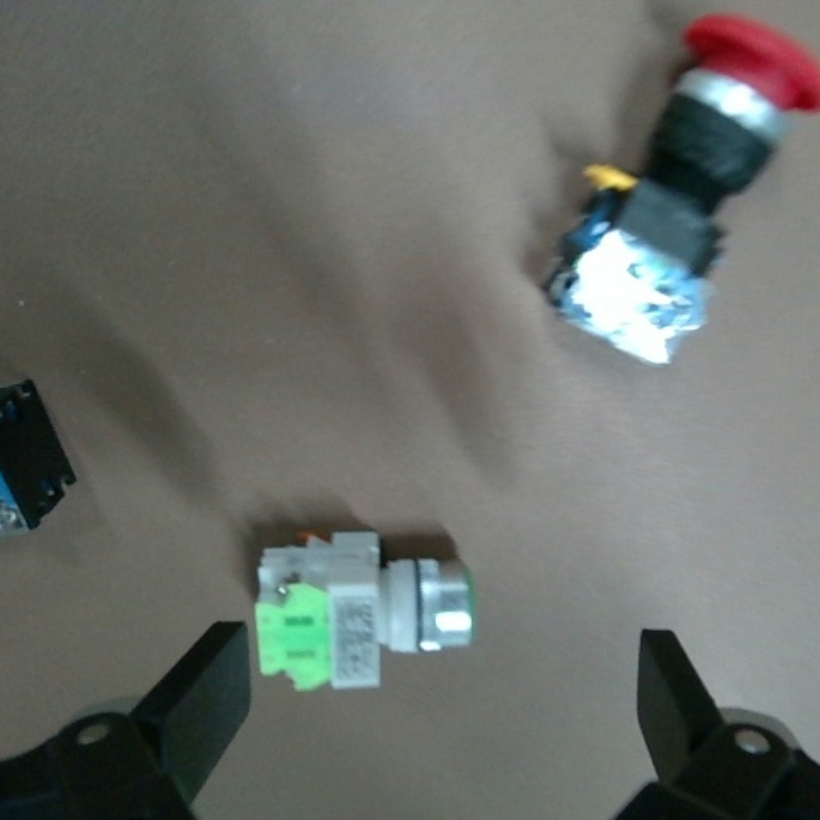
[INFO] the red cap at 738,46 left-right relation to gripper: right
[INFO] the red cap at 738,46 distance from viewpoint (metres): 0.15
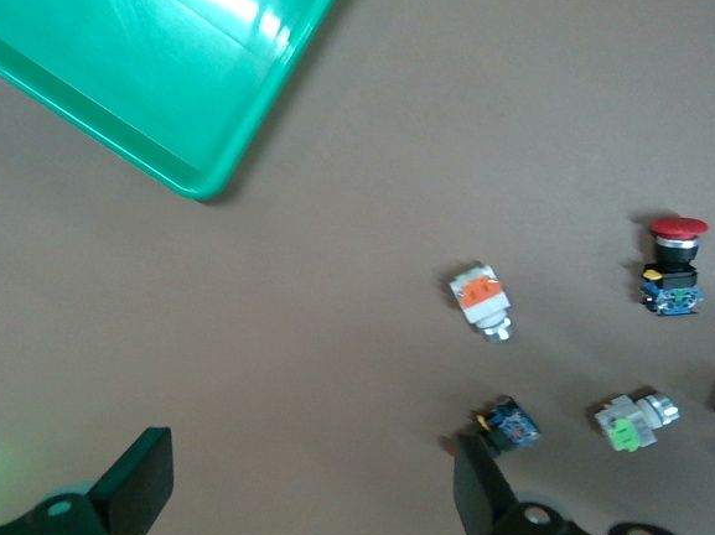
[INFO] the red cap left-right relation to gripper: right
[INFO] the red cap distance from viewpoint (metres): 0.38
